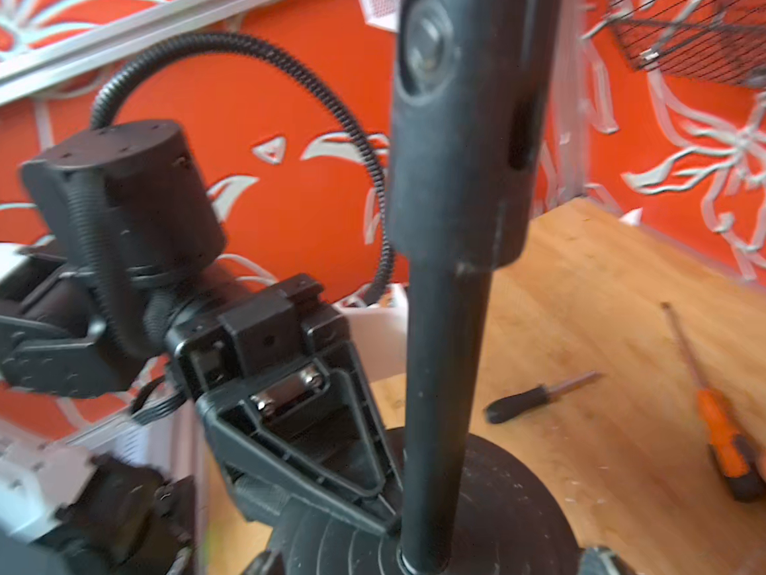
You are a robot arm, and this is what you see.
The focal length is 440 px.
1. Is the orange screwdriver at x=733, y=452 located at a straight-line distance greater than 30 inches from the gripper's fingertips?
no
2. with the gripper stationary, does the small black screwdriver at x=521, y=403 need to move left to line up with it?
yes
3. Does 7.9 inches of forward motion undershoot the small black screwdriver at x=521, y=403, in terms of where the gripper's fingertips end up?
yes
